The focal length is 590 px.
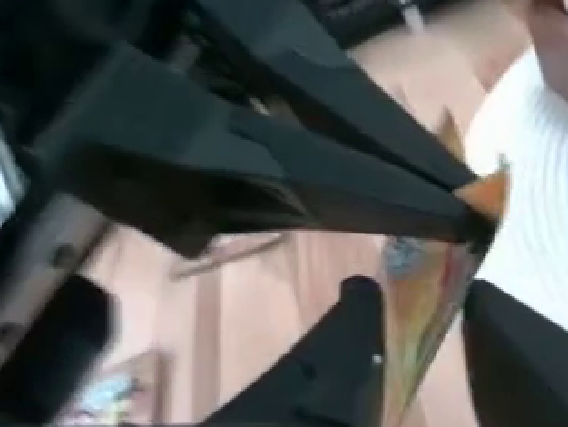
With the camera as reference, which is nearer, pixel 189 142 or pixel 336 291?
pixel 189 142

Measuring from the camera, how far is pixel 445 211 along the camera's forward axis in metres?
0.103

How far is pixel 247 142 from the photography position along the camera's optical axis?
0.383 feet

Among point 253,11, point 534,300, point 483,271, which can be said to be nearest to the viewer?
point 253,11

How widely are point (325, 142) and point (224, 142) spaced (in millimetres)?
20

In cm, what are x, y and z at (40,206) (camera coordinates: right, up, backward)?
(-5.2, 0.2, -13.7)

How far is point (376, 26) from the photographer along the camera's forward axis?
435mm

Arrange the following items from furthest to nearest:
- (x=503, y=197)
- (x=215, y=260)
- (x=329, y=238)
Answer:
(x=215, y=260) > (x=329, y=238) > (x=503, y=197)

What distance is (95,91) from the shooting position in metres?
0.116

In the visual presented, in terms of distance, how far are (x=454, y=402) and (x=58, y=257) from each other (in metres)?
0.147

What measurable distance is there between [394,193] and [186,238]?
6.0cm

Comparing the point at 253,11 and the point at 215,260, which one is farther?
the point at 215,260

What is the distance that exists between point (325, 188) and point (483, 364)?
0.043 m

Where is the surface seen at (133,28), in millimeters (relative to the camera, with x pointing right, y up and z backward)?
(-32, 41, -133)

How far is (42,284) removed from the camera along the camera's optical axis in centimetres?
13.8

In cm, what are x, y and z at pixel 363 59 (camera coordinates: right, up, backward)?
(5.9, 11.3, -42.4)

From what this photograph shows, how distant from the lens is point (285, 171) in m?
0.113

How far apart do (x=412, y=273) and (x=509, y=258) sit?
14.7 cm

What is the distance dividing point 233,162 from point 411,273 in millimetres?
40

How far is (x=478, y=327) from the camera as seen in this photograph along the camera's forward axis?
0.290 feet

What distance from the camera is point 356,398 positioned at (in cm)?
6.4

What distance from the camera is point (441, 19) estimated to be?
16.19 inches

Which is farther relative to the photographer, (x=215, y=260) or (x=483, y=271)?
(x=215, y=260)
